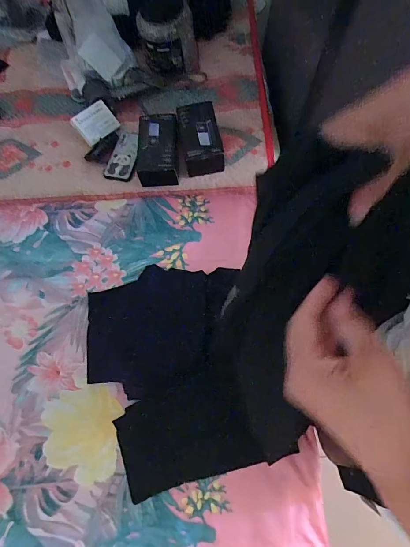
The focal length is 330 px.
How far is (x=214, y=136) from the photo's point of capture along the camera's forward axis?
877 millimetres

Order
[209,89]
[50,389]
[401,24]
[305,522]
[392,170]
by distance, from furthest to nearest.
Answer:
[209,89]
[50,389]
[305,522]
[401,24]
[392,170]

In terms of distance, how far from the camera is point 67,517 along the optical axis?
2.071 ft

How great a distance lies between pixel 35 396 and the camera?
70.7 centimetres

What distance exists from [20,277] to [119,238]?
24.7 centimetres

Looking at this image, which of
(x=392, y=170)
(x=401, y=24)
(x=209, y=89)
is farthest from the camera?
(x=209, y=89)

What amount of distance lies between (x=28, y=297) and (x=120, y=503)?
1.552 feet

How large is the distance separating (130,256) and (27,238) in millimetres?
259

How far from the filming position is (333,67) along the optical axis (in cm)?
59.7

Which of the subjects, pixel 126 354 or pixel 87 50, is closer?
pixel 126 354

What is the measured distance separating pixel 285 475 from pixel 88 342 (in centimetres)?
48.4

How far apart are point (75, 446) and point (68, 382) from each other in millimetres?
126

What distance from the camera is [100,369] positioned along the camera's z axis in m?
0.71

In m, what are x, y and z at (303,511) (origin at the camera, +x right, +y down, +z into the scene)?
(0.187, 0.451, 0.632)

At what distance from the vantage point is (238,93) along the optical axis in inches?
39.59

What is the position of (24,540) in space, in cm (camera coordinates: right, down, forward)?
(-33.5, 49.6, 62.0)

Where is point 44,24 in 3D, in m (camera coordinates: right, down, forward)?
(-0.482, -0.748, 1.003)

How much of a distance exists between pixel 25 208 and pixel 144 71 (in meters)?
0.54

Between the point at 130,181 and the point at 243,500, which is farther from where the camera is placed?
the point at 130,181

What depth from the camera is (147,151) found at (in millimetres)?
858

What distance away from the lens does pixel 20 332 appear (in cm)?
74.4

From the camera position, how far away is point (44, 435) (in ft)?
2.24
